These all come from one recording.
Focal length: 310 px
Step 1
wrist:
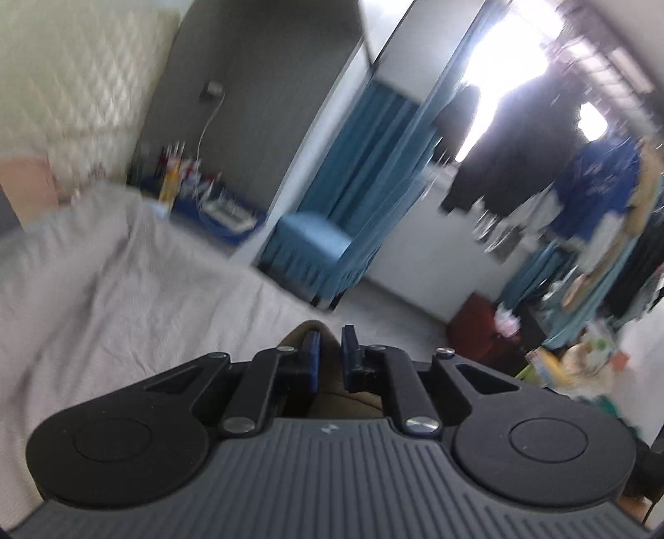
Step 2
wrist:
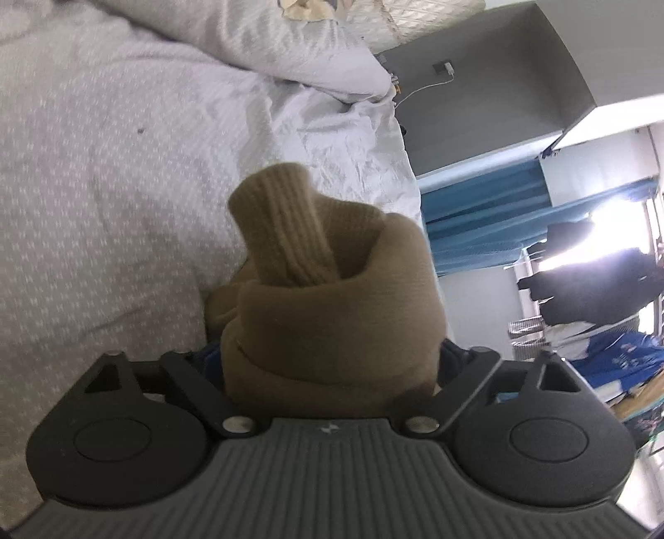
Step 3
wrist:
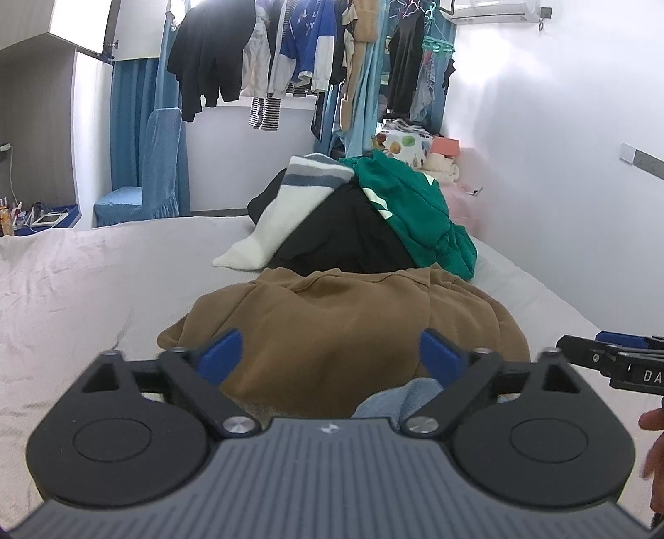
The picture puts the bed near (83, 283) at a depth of 601 mm.
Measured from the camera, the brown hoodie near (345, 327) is 353 mm away.
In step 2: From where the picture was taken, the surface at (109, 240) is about 128 mm away.
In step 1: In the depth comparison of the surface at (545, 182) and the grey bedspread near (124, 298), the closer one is the grey bedspread near (124, 298).
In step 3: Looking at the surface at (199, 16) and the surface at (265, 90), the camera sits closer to the surface at (199, 16).
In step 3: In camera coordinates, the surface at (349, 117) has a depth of 1672 mm.
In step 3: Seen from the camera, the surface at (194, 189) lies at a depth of 2370 mm.
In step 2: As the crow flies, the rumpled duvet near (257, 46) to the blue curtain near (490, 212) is 2228 mm.
